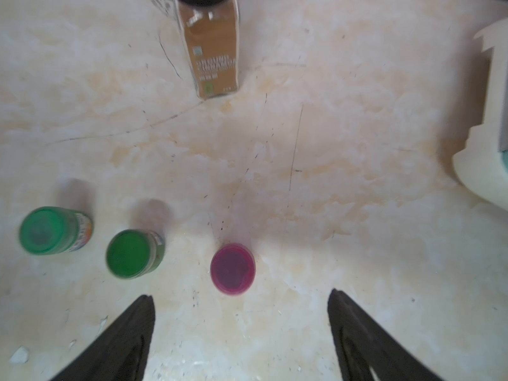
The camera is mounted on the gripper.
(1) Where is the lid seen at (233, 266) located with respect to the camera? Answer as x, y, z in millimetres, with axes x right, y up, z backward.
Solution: (-5, -55, -153)
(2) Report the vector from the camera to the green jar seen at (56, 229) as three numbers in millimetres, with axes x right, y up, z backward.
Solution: (-133, -31, -155)
